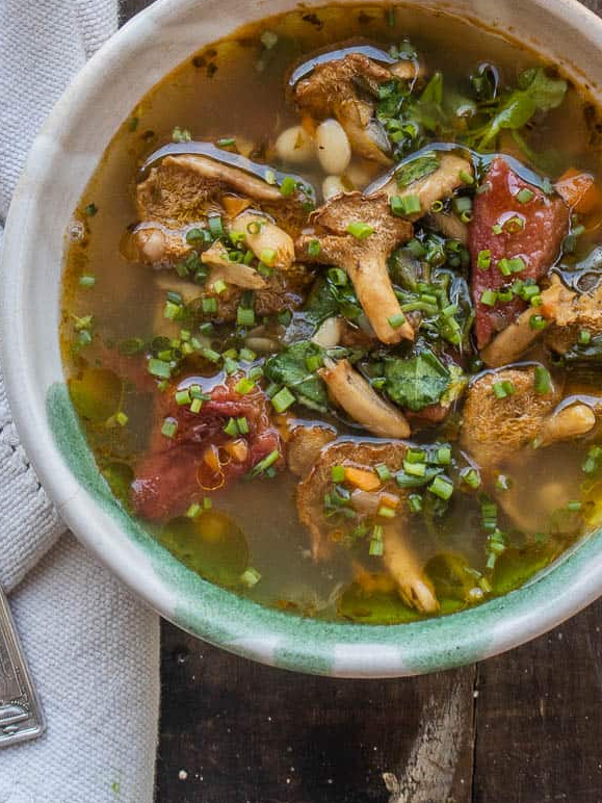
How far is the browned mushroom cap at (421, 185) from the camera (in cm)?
44.6
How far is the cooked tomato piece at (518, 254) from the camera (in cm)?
44.5
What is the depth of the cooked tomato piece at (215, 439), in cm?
45.1
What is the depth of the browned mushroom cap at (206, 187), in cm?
45.2
